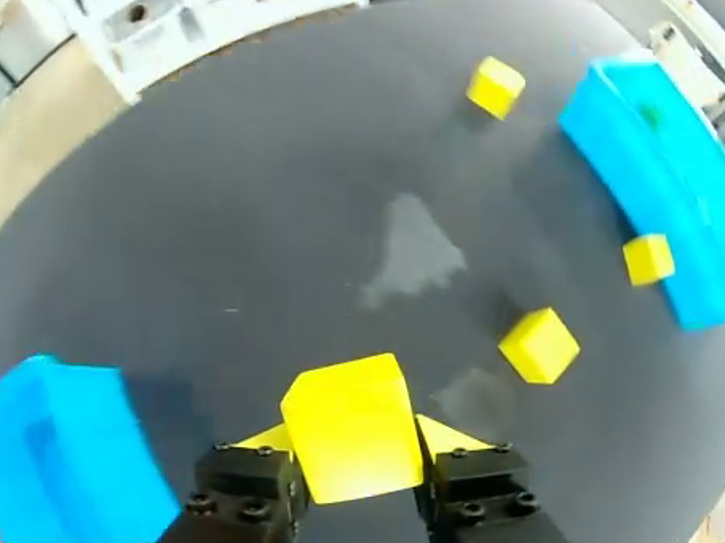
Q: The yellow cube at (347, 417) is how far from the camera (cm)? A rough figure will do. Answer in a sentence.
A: The yellow cube at (347, 417) appears at a camera distance of 9 cm.
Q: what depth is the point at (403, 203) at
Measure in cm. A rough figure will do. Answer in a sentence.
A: The camera sees the point at (403, 203) at a depth of 21 cm.
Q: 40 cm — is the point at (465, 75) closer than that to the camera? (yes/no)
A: Yes.
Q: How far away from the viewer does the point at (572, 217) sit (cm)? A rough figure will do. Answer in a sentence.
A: The distance between the camera and the point at (572, 217) comes out to 21 cm.
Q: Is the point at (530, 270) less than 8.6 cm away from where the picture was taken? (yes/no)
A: No.
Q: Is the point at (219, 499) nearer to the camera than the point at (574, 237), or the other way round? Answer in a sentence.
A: Of the point at (574, 237) and the point at (219, 499), the shallower in depth is the point at (219, 499).
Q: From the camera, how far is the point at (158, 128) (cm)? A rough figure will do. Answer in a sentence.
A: The camera sees the point at (158, 128) at a depth of 22 cm.
